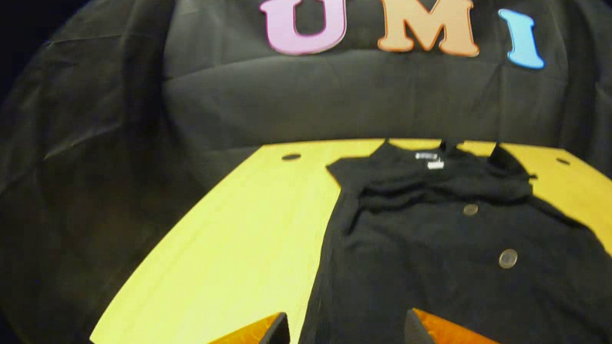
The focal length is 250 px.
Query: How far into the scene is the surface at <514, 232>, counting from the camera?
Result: 0.210 m
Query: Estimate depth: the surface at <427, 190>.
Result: 0.319 m
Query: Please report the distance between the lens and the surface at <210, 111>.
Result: 0.820 m
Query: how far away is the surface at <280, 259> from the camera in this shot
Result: 0.261 m
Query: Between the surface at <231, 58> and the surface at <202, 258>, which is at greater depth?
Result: the surface at <231, 58>
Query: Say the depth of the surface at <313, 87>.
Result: 0.732 m
